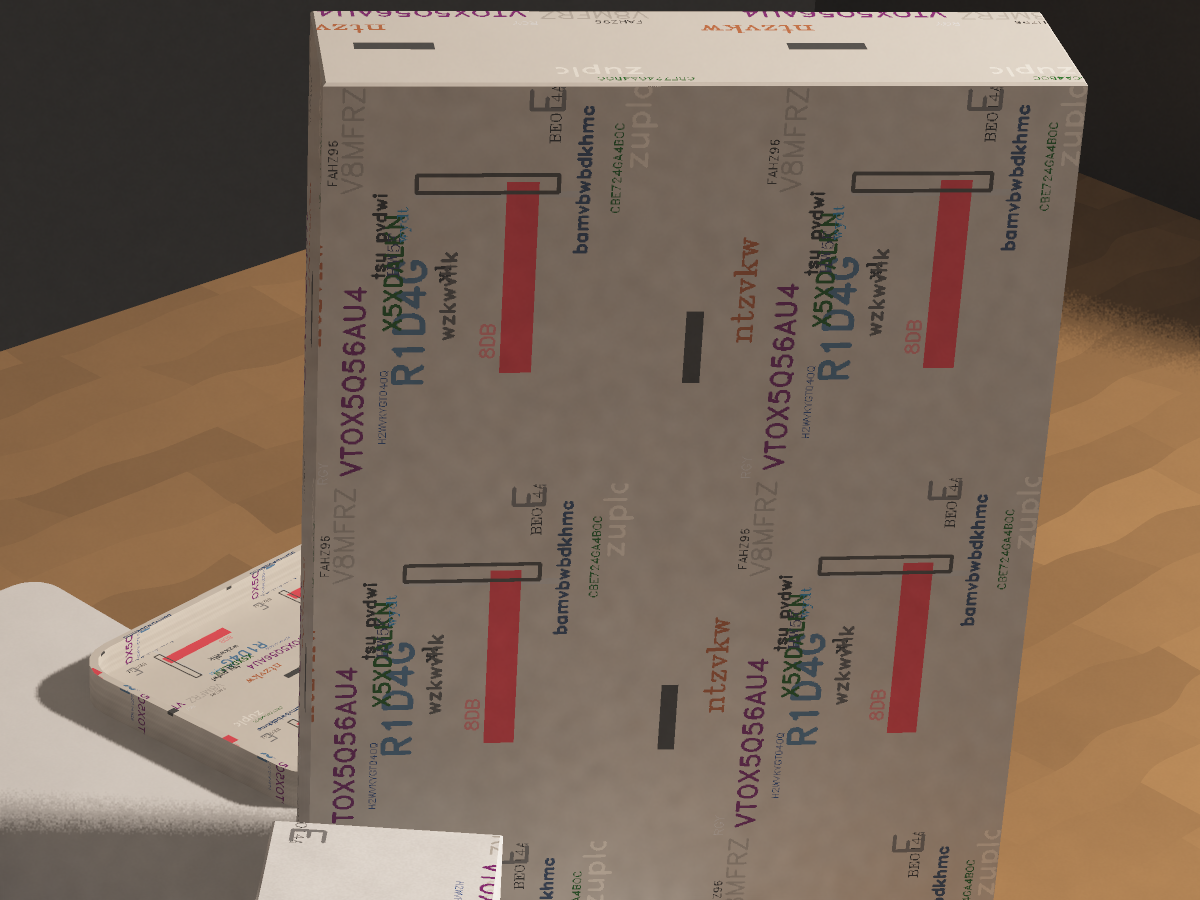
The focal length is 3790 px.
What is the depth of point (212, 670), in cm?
123.1
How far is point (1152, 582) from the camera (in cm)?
132.8
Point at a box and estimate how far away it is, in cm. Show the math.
Position in the image: (679, 438)
Endpoints: (303, 448), (1044, 460)
Apparent span = √((1044 − 303)² + (460 − 448)²) = 741 px
True span ≈ 20.4 cm
Depth = focal length × true span / apparent span = 3790 × 20.4 / 741 = 104.3 cm
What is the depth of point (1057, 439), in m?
1.424
